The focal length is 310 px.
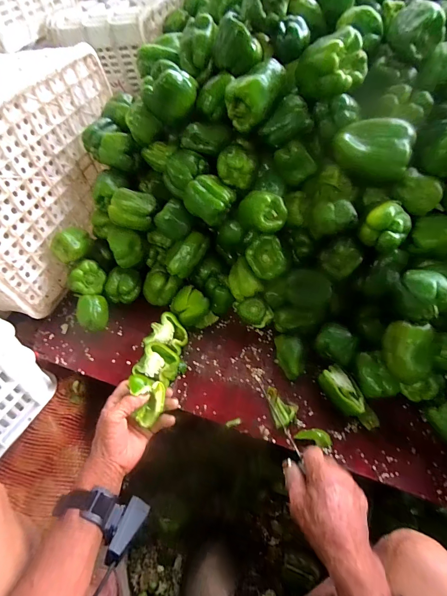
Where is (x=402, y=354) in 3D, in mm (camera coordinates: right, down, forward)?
(284, 89, 496)

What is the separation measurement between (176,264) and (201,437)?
0.415 m

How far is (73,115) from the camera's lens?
638 mm

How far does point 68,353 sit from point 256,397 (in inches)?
14.37

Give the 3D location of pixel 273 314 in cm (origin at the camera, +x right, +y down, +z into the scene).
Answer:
(10.1, 3.3, 63.4)

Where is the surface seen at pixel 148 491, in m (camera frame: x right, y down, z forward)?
(-0.170, 0.437, 0.707)

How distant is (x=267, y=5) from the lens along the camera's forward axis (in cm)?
50.3

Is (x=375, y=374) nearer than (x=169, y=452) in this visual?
Yes

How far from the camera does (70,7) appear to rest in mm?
855

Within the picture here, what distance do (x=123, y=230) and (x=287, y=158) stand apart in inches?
12.86

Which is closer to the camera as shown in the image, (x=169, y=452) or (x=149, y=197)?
(x=149, y=197)

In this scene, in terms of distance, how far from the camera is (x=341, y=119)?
504 mm

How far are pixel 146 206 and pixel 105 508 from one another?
0.466 meters

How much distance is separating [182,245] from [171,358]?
0.213m

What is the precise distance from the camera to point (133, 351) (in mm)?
605

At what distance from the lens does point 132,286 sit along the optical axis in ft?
2.046

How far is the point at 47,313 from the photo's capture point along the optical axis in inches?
24.91

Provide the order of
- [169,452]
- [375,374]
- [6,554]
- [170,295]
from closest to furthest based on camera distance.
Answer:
[6,554] < [375,374] < [170,295] < [169,452]

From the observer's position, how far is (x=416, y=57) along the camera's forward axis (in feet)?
1.656

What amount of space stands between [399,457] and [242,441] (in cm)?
33.7

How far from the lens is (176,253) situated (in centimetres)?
60.5

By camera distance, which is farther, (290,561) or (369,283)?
(290,561)

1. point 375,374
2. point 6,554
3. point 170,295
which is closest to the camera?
point 6,554
